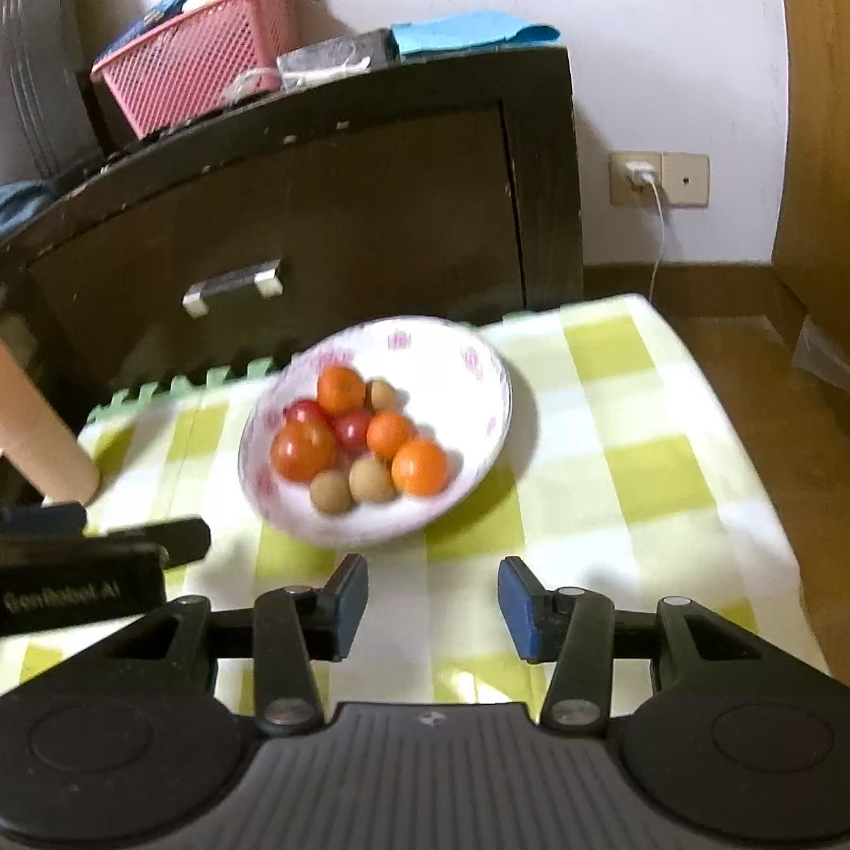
Q1. If this photo were printed on thin paper and held up to a light, would the socket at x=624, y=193 look to the right or left of the small orange at x=388, y=432 when seen from the front?
A1. right

Q2. Of the two ends of the x-interval covering the socket and the small orange at x=388, y=432, which, right or left, is set by the small orange at x=388, y=432?
A2. left

Q3. Trimming one side off the image so that the pink basket at x=170, y=75 stays in, which side goes, the left or right?
A3. right

Q4. Which of the socket or the small orange at x=388, y=432 survives longer if the picture is cropped downward from its top?
A4. the small orange

